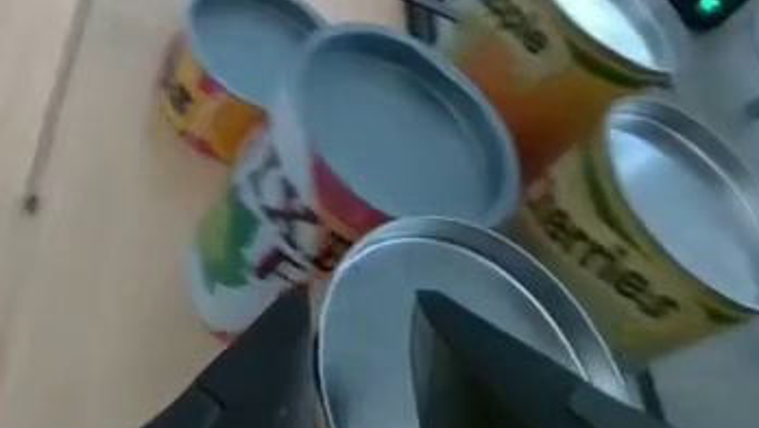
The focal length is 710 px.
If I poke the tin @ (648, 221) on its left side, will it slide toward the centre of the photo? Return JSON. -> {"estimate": "no"}
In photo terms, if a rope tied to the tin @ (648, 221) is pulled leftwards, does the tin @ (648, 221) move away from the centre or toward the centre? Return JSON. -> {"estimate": "toward the centre"}
